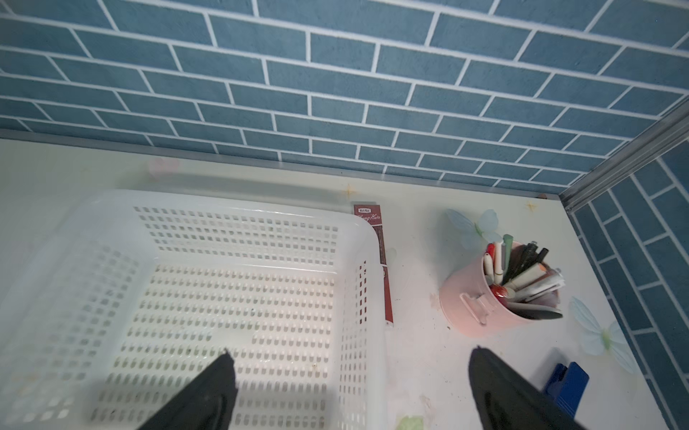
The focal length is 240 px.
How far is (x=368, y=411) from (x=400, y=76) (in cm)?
39.1

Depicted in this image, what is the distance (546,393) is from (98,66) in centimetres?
82.7

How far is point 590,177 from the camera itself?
1.562 feet

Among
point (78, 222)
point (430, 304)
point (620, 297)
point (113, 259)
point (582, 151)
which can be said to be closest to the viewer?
point (78, 222)

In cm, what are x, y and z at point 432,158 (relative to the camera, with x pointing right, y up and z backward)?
(16.8, 11.6, -47.5)

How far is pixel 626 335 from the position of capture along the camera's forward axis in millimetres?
452

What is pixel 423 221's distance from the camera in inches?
18.15

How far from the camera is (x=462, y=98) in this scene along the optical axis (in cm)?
37.6

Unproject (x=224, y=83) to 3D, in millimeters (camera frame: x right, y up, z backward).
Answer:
(-201, 212, -397)

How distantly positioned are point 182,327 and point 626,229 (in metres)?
0.798

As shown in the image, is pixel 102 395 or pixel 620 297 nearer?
pixel 102 395

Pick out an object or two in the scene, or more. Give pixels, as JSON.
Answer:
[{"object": "red-brown box", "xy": [381, 261]}]

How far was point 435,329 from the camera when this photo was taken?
0.365 metres

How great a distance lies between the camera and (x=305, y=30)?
32.4 centimetres

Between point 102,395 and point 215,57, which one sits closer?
point 102,395

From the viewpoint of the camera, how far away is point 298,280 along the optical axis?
37.3 cm

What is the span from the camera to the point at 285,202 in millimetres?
442

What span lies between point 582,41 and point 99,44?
0.672 meters
